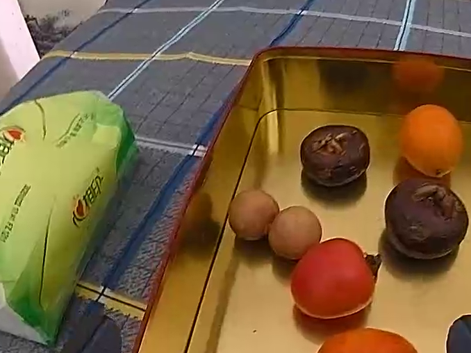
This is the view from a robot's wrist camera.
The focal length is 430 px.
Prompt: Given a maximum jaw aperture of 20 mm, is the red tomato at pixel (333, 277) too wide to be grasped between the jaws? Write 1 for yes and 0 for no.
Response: 1

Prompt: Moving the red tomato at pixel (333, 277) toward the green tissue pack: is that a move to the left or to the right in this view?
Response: Left.

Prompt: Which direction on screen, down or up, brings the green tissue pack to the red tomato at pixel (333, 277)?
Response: Down.

